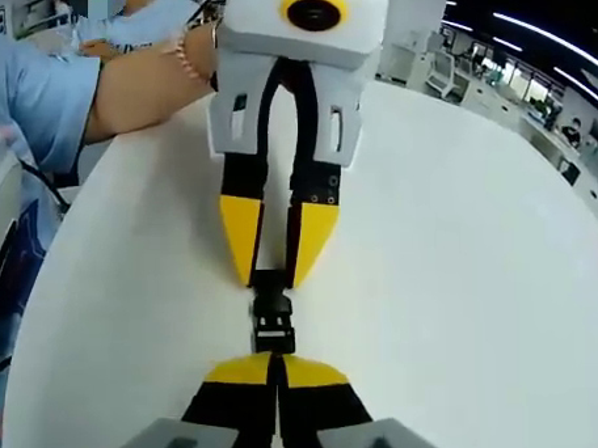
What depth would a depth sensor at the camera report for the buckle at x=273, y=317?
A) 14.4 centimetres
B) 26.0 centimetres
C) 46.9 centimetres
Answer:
A) 14.4 centimetres
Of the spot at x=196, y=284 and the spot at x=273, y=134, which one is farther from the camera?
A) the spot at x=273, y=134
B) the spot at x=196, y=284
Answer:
A) the spot at x=273, y=134
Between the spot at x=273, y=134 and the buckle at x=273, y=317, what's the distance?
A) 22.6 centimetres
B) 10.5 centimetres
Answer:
A) 22.6 centimetres
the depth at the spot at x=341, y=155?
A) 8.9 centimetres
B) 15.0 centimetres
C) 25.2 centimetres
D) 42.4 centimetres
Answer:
B) 15.0 centimetres
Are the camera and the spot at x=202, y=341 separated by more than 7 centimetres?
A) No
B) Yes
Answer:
B) Yes
